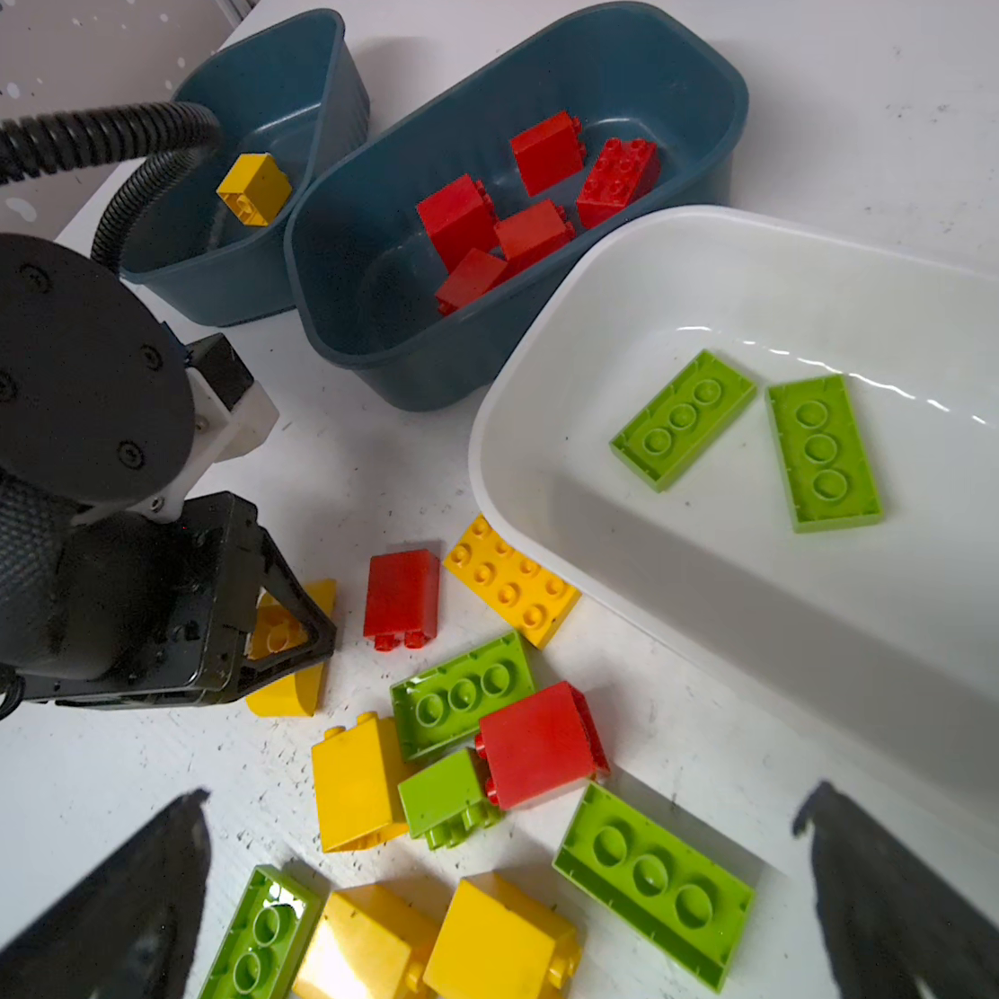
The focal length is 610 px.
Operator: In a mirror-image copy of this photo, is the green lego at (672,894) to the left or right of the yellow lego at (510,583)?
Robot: left
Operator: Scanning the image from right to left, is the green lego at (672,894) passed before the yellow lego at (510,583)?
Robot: yes
